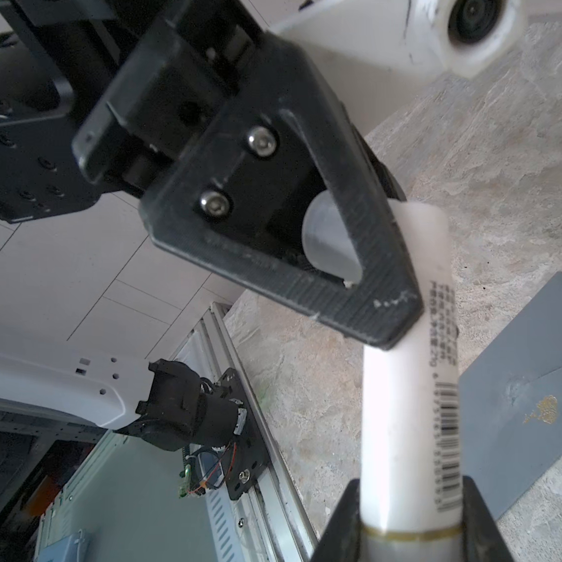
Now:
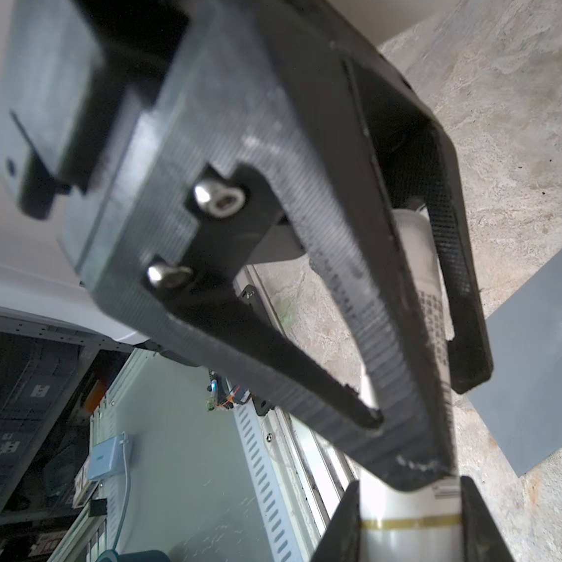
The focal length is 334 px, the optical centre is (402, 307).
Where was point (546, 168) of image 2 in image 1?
[485, 269]
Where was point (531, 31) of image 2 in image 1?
[470, 165]
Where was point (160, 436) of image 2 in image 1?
[121, 532]
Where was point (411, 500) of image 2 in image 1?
moved
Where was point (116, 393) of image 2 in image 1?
[75, 487]
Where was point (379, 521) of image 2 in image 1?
moved
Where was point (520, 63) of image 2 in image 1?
[463, 187]
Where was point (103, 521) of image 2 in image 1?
out of view
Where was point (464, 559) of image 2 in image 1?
on the gripper
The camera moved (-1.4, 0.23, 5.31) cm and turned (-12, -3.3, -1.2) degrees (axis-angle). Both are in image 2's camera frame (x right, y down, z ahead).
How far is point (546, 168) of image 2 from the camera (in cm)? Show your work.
Match in image 1: (485, 269)
Lens distortion: small, but non-square pixels can throw off triangulation
Depth ≈ 31.3 cm
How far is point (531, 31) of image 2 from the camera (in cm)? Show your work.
Match in image 1: (470, 165)
Lens distortion: small, but non-square pixels can throw off triangulation
Depth ≈ 36.6 cm
